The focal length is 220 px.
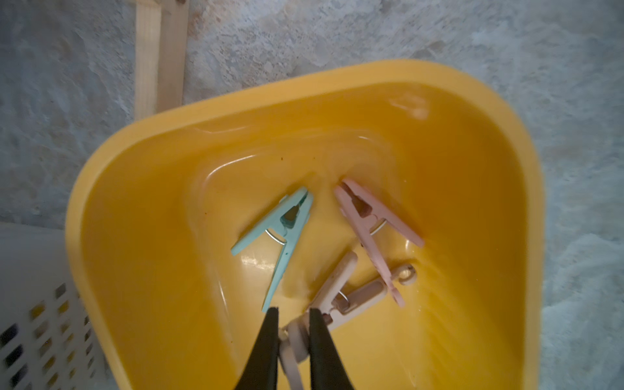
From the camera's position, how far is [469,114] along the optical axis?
6.9cm

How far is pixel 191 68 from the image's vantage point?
13.0cm

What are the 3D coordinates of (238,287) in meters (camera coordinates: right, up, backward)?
(-0.040, -0.057, -0.145)

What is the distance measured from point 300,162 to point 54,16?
16.3cm

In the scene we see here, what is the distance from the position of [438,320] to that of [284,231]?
0.364 ft

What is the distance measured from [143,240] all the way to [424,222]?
0.149 m

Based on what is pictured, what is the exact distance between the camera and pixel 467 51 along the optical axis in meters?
0.122

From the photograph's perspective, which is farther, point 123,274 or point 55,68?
point 55,68

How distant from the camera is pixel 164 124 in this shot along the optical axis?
6.7 centimetres

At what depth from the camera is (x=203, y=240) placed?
13.8cm

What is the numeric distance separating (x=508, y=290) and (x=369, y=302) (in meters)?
0.072

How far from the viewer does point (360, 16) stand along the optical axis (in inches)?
4.78

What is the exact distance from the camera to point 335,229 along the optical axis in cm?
13.7

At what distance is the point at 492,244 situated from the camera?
0.271 feet

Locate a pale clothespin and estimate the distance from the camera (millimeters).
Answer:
(296, 340), 77 millimeters

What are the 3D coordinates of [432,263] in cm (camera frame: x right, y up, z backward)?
(8.0, -3.8, -12.9)

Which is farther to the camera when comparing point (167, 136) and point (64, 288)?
point (64, 288)

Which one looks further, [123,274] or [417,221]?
[417,221]
